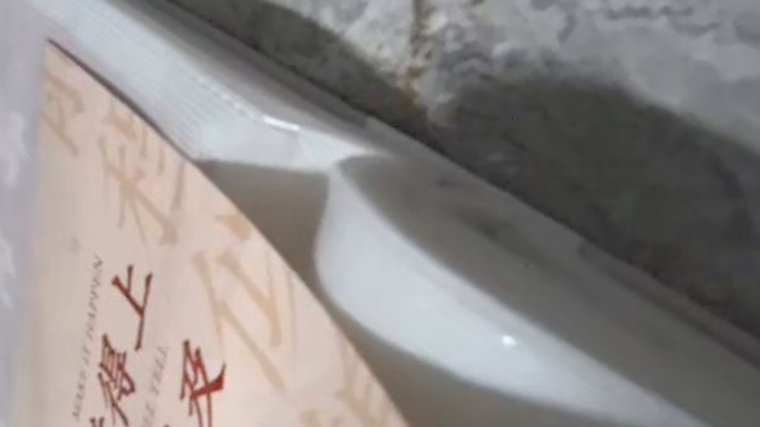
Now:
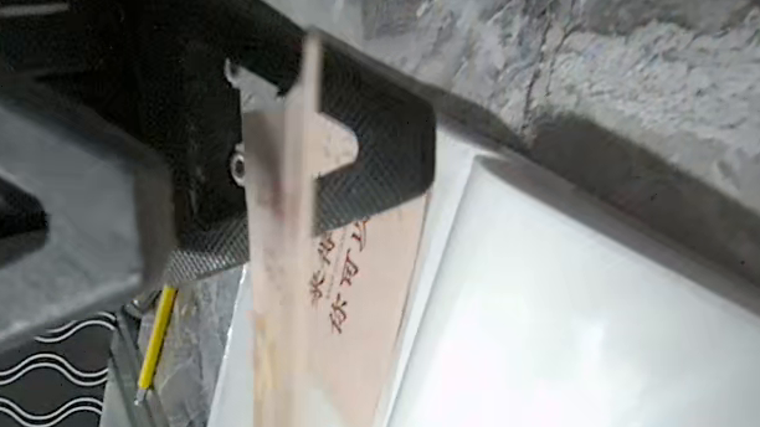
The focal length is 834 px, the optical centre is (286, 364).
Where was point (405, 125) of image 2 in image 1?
moved
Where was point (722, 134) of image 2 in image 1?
out of view
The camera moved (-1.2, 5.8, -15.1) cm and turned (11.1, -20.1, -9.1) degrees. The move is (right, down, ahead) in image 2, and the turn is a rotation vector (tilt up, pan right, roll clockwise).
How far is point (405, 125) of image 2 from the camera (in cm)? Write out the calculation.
Same point in image 1: it moved, so can't triangulate
Depth ≈ 14.4 cm
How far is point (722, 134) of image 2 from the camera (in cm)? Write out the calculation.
Same point in image 1: out of view, so can't triangulate
Depth ≈ 19.3 cm
